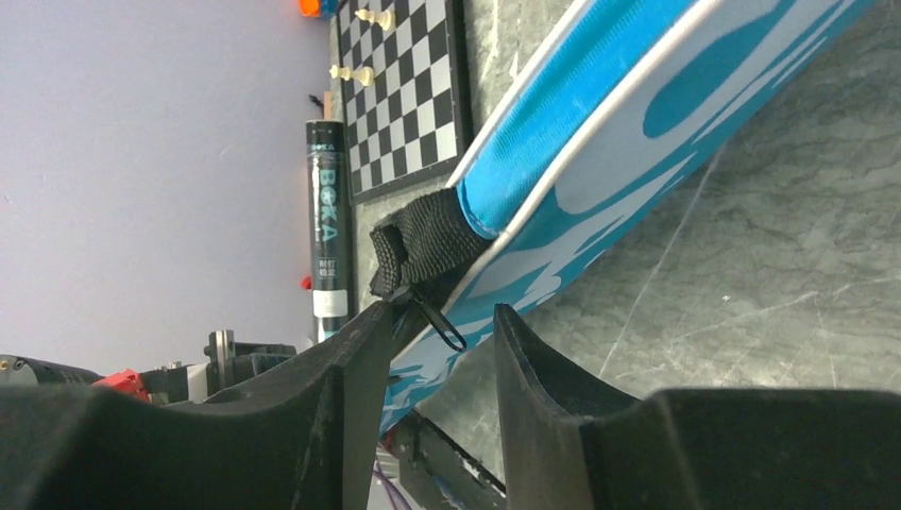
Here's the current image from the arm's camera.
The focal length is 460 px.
**Tell me which way, left or right, the TCP should go for the chessboard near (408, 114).**
left

**How far ahead, along the approach direction, is the chessboard from the gripper fingers? (in centimetres)**
40.2

